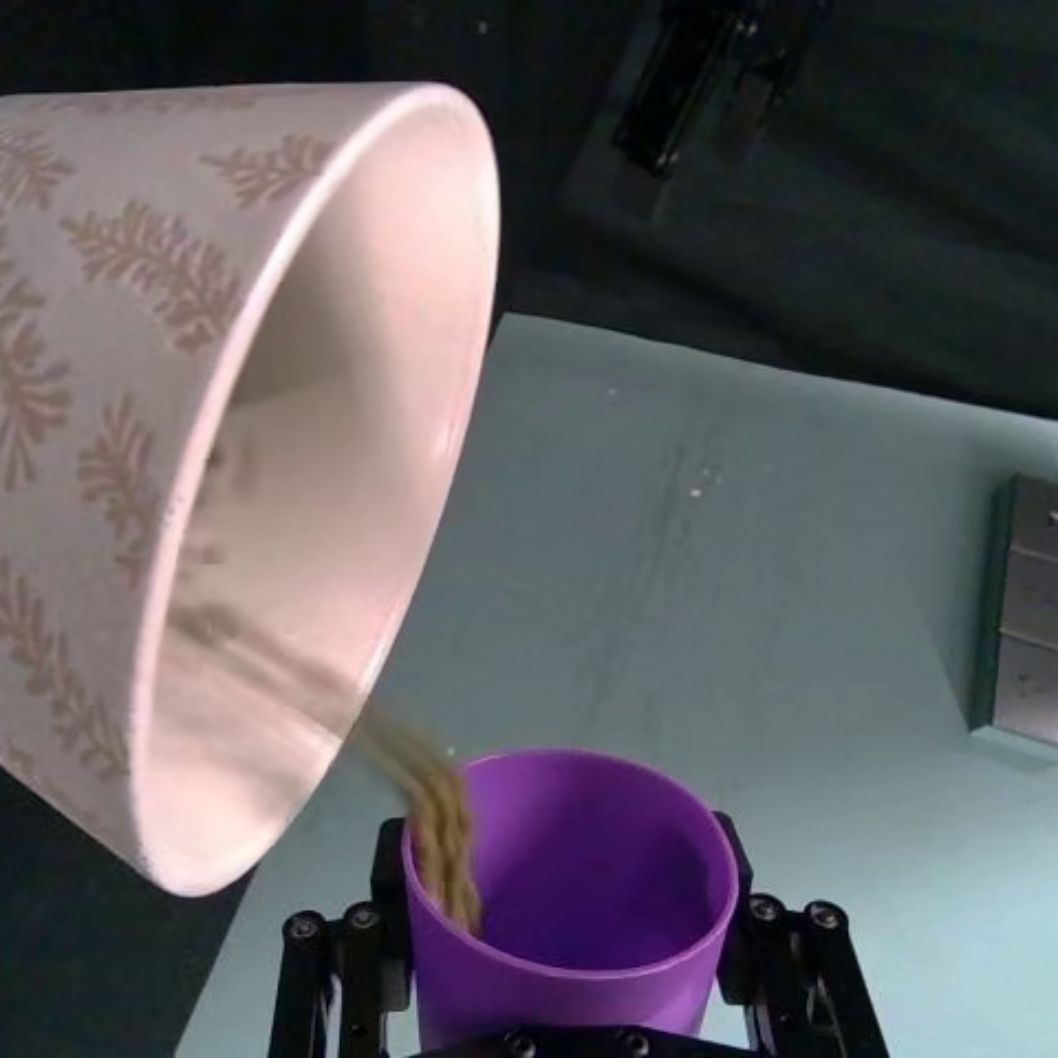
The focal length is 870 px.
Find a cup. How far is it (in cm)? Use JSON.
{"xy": [574, 893], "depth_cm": 16.0}
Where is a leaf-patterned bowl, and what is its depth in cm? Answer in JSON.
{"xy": [14, 397], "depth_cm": 9.6}
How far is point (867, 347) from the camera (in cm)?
84.6
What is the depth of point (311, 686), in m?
0.193
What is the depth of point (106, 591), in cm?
9.1
